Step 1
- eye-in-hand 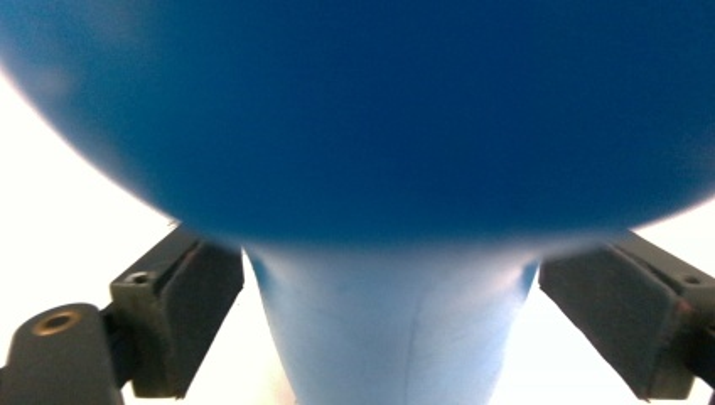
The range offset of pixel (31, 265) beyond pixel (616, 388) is 52 mm.
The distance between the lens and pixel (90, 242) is 192 mm.
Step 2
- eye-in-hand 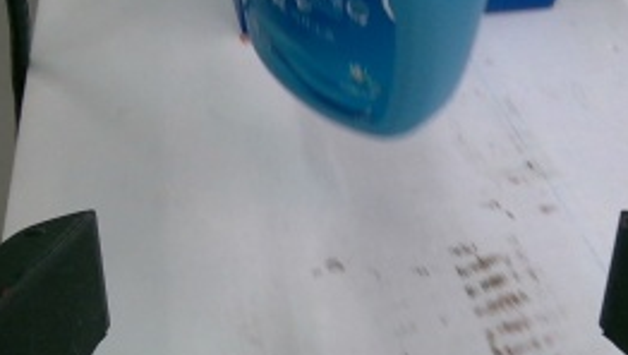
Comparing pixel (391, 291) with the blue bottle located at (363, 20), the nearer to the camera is the blue bottle located at (363, 20).
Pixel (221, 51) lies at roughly 362 mm from the camera.
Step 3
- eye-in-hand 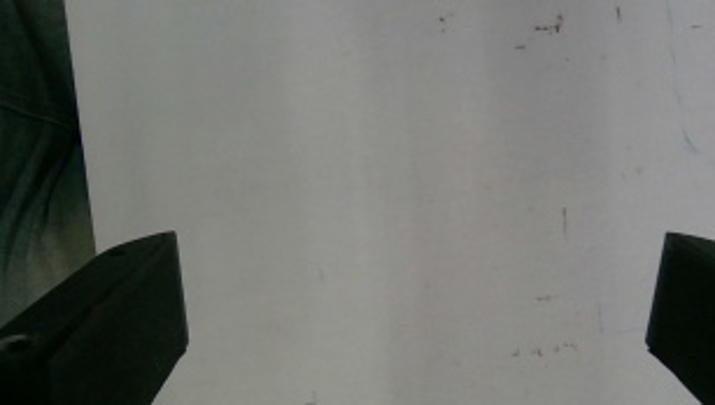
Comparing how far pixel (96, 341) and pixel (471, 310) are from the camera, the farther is pixel (471, 310).
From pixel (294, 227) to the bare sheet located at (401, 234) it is 53 mm.
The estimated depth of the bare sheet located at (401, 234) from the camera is 252 mm.
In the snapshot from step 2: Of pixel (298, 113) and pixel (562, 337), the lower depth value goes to pixel (562, 337).
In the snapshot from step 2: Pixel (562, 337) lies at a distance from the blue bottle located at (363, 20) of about 190 mm.
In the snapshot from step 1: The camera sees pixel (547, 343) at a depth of 144 mm.
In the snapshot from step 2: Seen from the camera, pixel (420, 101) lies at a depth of 146 mm.
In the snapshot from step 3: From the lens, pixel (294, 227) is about 254 mm away.
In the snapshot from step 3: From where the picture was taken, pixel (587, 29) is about 250 mm away.
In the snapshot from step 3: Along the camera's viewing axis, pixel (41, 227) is 364 mm out.
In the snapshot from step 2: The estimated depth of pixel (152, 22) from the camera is 378 mm.
